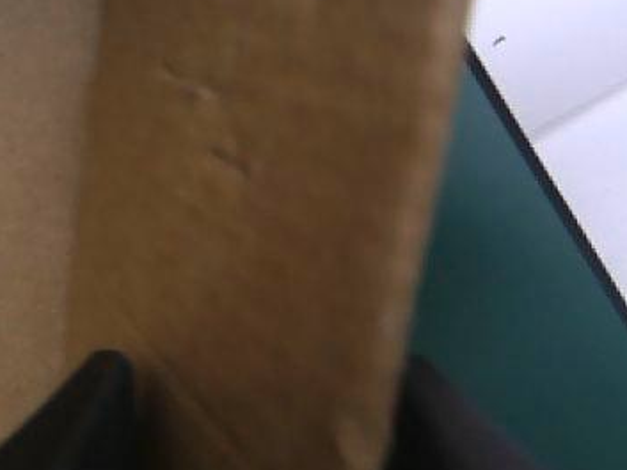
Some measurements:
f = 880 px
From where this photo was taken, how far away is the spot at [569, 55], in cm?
About 20.7 centimetres

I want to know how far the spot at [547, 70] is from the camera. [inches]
About 8.1 inches

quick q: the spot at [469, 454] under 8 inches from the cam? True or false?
True

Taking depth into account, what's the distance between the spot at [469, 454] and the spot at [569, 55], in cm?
About 13.7 centimetres

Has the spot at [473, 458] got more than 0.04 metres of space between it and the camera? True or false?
True

